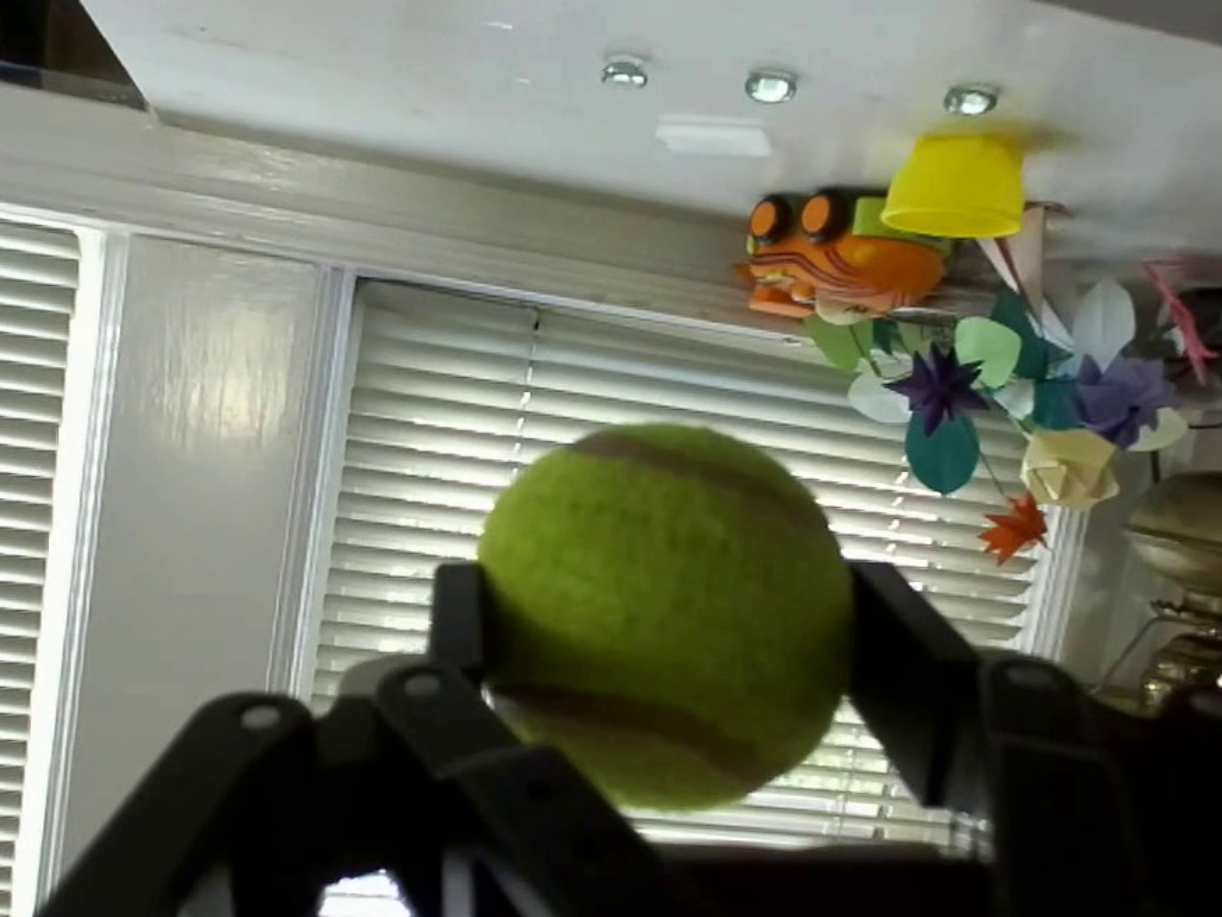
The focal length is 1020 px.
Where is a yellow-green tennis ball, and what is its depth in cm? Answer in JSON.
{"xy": [668, 578], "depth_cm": 14.2}
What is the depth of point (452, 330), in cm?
76.3
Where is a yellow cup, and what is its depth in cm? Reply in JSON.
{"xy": [959, 187], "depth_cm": 44.3}
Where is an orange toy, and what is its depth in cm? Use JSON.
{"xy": [866, 267], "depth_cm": 57.9}
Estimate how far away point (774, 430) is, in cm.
80.7
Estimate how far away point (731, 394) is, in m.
0.80
